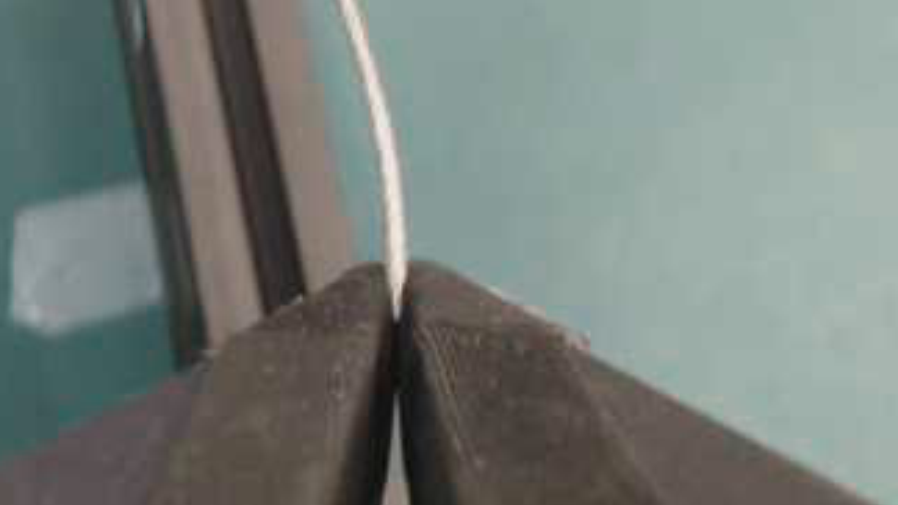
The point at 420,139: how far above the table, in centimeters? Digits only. 0.0
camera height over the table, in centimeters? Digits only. 21.8
